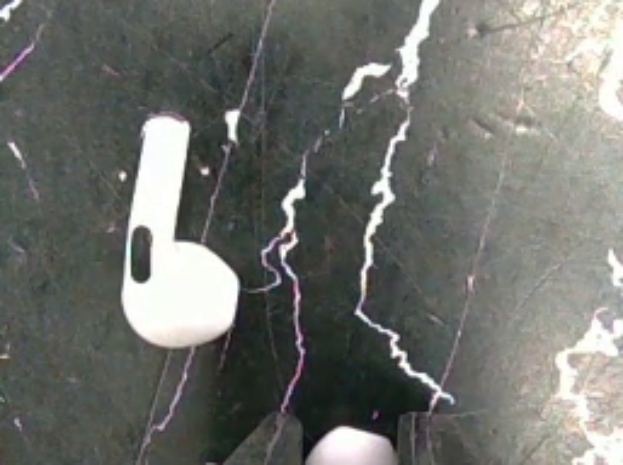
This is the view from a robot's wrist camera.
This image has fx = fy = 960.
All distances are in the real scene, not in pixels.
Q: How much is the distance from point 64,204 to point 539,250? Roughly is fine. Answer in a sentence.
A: That's roughly 7 cm.
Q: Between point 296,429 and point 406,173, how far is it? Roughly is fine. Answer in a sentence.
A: I get 4 cm.
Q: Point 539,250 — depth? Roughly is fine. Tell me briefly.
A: Approximately 14 cm.
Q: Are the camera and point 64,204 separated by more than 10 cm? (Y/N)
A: Y.
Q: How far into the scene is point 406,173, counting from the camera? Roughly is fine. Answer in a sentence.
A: The depth is 14 cm.
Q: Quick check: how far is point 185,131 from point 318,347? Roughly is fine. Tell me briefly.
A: Looks like 4 cm.
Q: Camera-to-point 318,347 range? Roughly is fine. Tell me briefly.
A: Somewhere near 15 cm.
